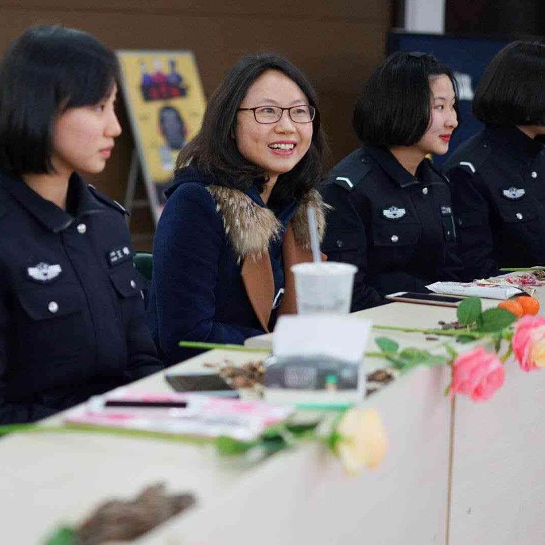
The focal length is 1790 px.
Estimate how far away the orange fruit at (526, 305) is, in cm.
266.6
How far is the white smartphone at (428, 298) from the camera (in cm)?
288.3
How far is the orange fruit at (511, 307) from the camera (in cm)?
261.2
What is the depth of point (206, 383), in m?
2.267
